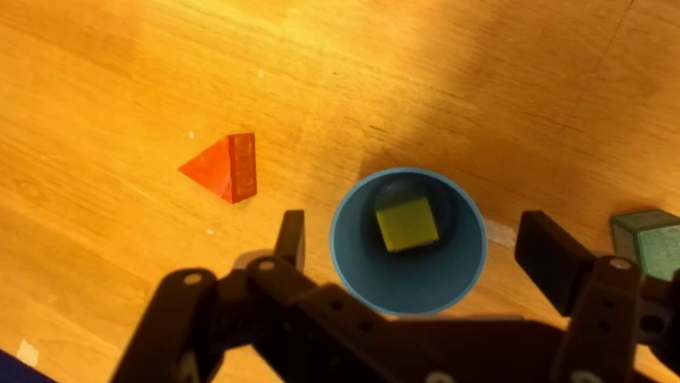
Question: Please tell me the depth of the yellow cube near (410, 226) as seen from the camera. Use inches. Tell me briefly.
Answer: About 10.2 in from the camera.

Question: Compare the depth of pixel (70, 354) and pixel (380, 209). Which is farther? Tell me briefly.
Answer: Pixel (70, 354) lies farther out.

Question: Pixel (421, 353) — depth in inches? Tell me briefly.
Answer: Maybe 2.9 in.

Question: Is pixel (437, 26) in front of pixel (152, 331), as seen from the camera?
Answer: no

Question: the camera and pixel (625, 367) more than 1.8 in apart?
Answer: yes

